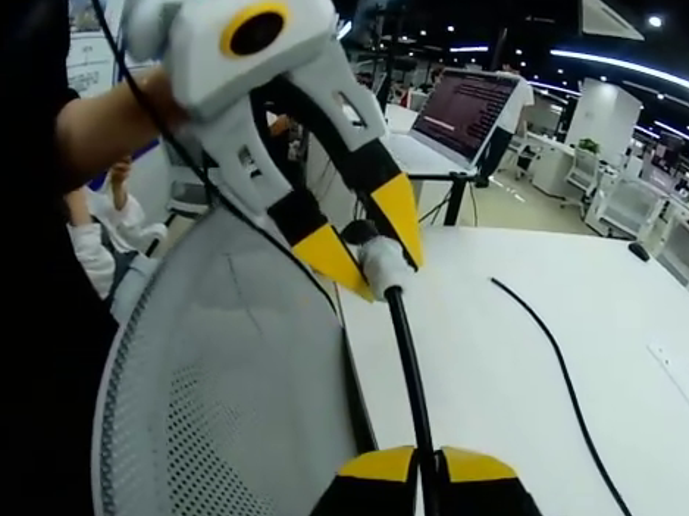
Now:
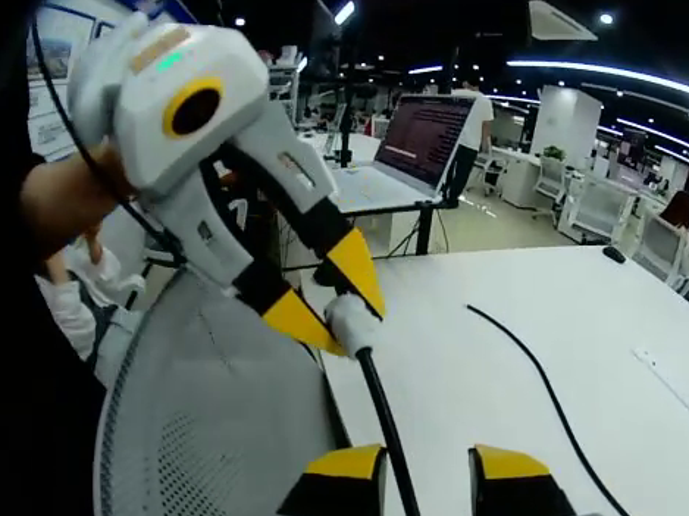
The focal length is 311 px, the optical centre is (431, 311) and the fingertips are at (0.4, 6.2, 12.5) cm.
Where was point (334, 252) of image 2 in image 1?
[378, 193]
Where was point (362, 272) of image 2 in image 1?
[402, 217]
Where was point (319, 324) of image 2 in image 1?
[351, 262]
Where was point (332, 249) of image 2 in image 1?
[376, 190]
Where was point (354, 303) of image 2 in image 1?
[391, 244]
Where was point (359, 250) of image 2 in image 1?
[403, 194]
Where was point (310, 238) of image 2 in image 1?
[354, 179]
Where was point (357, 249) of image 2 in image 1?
[402, 193]
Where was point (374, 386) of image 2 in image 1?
[400, 327]
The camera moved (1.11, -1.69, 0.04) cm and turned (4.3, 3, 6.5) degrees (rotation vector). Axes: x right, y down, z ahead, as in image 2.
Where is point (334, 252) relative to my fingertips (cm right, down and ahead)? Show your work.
Match in image 1: (378, 193)
Lens distortion: too large to triangulate
Depth ≈ 13.8 cm
Right of the camera ≈ -4.6 cm
Down from the camera ≈ -2.8 cm
From the fingertips = (right, down, depth) - fingertips = (-4.6, -2.8, 13.8) - (0.4, 6.2, 12.5) = (-5.0, -9.0, 1.3) cm
Between the fingers? no
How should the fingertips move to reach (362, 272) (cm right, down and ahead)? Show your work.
Match in image 1: (402, 217)
Lens distortion: too large to triangulate
Depth ≈ 14.6 cm
Right of the camera ≈ -3.4 cm
Down from the camera ≈ -1.9 cm
From the fingertips = (right, down, depth) - fingertips = (-3.4, -1.9, 14.6) - (0.4, 6.2, 12.5) = (-3.8, -8.1, 2.1) cm
Between the fingers? no
